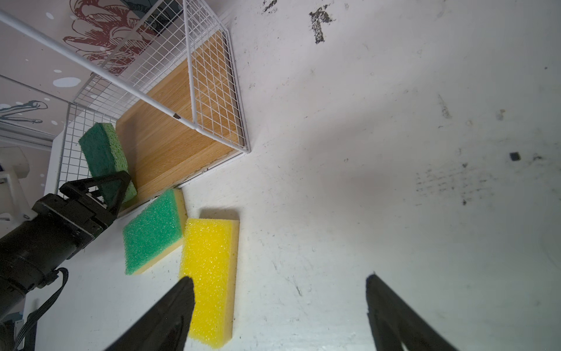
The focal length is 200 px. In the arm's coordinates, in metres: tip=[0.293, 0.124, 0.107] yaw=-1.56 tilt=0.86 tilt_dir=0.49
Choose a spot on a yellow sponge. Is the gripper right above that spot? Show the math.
Yellow sponge: pixel (209, 260)
Going straight down, the gripper lands at: (328, 259)
Offset right in the picture ≈ -0.127 m
Offset up in the picture ≈ -0.005 m
Picture right, in the arm's axes = (cos(yaw), sin(yaw)) = (cos(-1.56), sin(-1.56)) = (0.011, -1.000)
Picture up, in the arm's axes = (-sin(yaw), cos(yaw)) = (1.000, 0.011)
Move = offset right × picture right + offset up × picture up = -0.127 × (0.011, -1.000) + (-0.005) × (1.000, 0.011) = (-0.006, 0.127) m
Target = tip + move = (0.293, 0.124) + (-0.006, 0.127) = (0.287, 0.251) m
Distance to move = √((-0.006)² + 0.127²) = 0.127 m
Lined up (within 0.02 m)? 0.127 ≥ 0.02, so no
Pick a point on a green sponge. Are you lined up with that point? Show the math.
Green sponge: pixel (152, 234)
Going straight down, the gripper lands at: (328, 259)
Offset right in the picture ≈ -0.234 m
Offset up in the picture ≈ 0.021 m
Picture right, in the arm's axes = (cos(yaw), sin(yaw)) = (cos(-1.56), sin(-1.56)) = (0.011, -1.000)
Picture up, in the arm's axes = (-sin(yaw), cos(yaw)) = (1.000, 0.011)
Move = offset right × picture right + offset up × picture up = -0.234 × (0.011, -1.000) + 0.021 × (1.000, 0.011) = (0.018, 0.234) m
Target = tip + move = (0.293, 0.124) + (0.018, 0.234) = (0.311, 0.358) m
Distance to move = √(0.018² + 0.234²) = 0.235 m
Lined up (within 0.02 m)? 0.235 ≥ 0.02, so no
